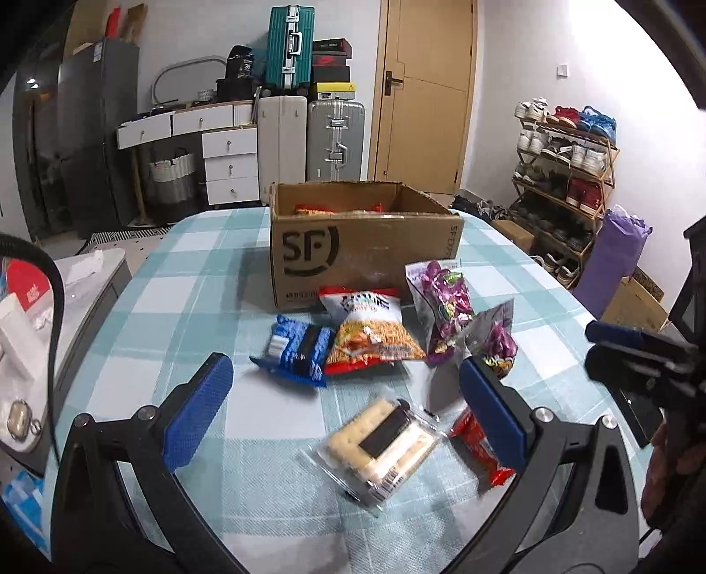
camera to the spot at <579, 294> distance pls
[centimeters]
112.8 centimeters
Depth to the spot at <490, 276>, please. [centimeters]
40.2 centimeters
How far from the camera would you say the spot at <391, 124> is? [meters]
2.024 meters
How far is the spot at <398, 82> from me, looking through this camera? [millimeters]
1815 millimeters
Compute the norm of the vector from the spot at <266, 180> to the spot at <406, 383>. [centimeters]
167.0 centimeters
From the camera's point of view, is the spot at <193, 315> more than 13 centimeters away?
yes
